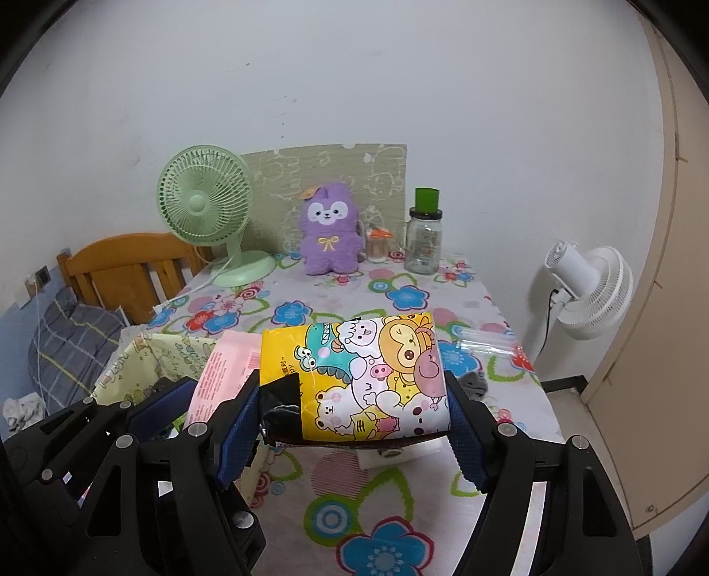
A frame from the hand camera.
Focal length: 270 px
Q1. Thinking about their actual sizes, which is smaller, the yellow cartoon-print tissue pack or the purple plush?
A1. yellow cartoon-print tissue pack

Q2. In this wrist-camera shot, is the green fan to the right or the left of the purple plush?
A2. left

Q3. In terms of the image's left and right, which way does the green fan go to reach the yellow cartoon-print tissue pack?
A3. right

Q4. From what you can see on screen, is the green fan up or down from the yellow cartoon-print tissue pack?
A4. up

Q5. If someone dragged the yellow cartoon-print tissue pack to the purple plush, would that drag bring the object closer to the camera or farther from it?
A5. farther

Q6. If someone dragged the yellow cartoon-print tissue pack to the green fan, would that drag bring the object closer to the camera or farther from it?
A6. farther

Q7. In this photo, would you say the yellow cartoon-print tissue pack is down or up from the purple plush?
A7. down

